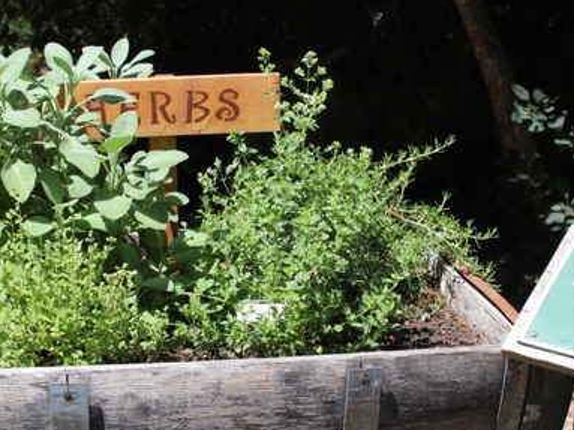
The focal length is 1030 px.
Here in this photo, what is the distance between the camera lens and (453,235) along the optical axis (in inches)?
106

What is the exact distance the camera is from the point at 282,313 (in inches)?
85.9

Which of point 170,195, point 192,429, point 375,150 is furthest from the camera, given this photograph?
point 375,150

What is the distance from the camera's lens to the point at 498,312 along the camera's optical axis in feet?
7.63

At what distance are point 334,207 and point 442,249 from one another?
59 centimetres

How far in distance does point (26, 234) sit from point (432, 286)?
42.9 inches

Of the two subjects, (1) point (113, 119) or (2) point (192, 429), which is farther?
(1) point (113, 119)

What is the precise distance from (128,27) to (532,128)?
77.9 inches

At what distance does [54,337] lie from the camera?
2030mm

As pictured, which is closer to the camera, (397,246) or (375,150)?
(397,246)

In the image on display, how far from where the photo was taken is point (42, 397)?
1880 millimetres

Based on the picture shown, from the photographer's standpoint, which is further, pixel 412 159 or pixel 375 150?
pixel 375 150

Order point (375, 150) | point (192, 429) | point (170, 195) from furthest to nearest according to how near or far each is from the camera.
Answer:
1. point (375, 150)
2. point (170, 195)
3. point (192, 429)

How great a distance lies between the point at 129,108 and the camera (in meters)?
2.70

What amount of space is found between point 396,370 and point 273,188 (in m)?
0.53

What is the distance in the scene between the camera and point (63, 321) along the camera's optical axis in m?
2.01

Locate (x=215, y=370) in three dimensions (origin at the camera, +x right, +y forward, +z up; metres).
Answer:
(-0.14, 1.93, -0.29)

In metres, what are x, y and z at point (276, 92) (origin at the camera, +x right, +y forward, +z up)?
(-0.03, 2.61, 0.31)

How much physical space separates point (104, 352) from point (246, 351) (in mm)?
329

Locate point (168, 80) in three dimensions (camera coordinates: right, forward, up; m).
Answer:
(-0.30, 2.64, 0.34)

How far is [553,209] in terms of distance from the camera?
13.4 ft

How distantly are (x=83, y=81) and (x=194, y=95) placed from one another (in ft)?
0.96

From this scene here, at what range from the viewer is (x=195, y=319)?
2240mm
